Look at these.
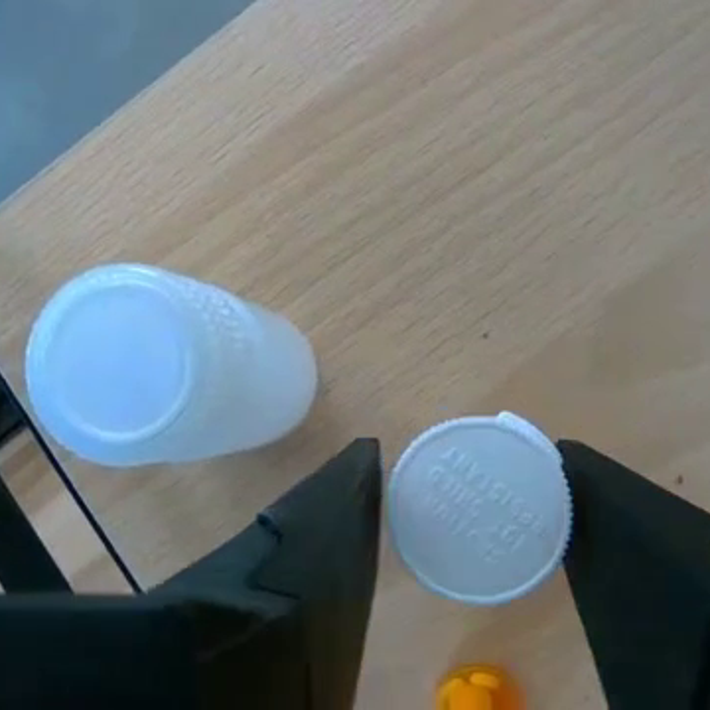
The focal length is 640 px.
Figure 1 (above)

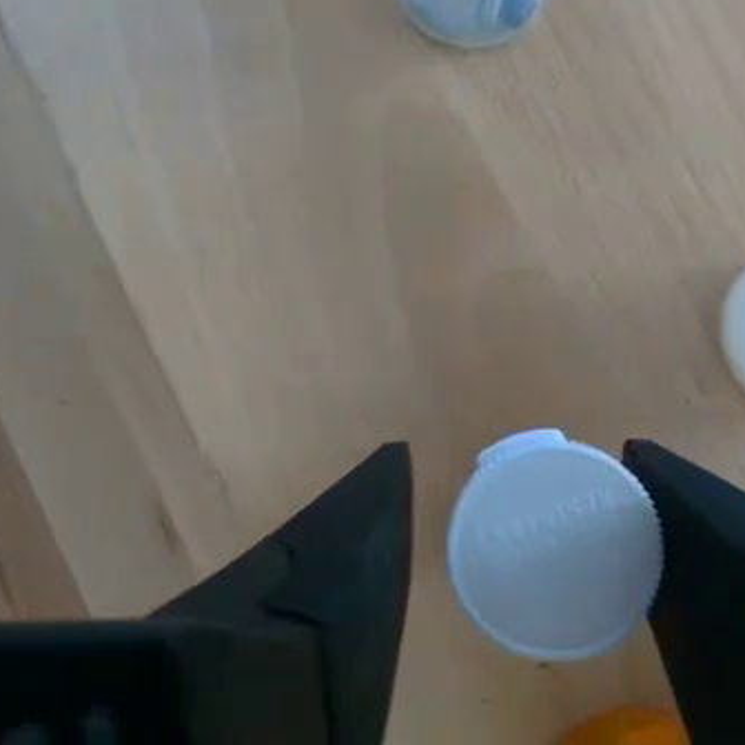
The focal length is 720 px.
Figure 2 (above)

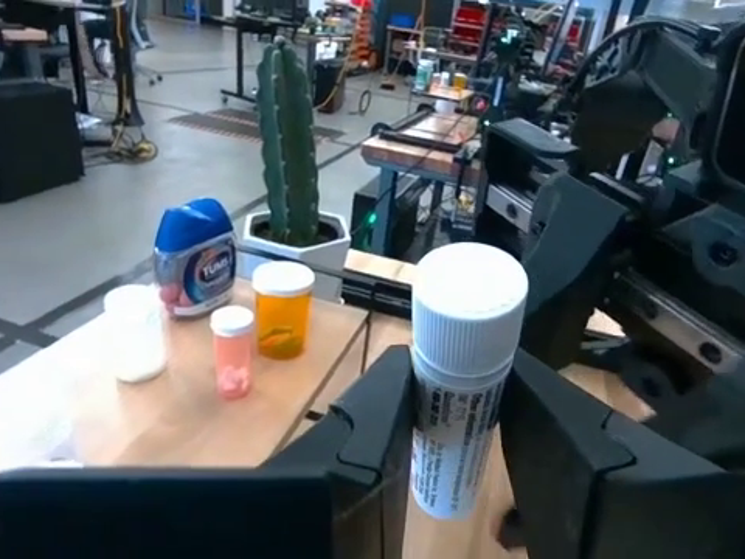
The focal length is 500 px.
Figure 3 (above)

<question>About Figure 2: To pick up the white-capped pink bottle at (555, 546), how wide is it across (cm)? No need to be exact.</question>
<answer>~3 cm</answer>
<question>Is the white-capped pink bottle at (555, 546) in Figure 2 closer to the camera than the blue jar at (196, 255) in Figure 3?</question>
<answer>Yes</answer>
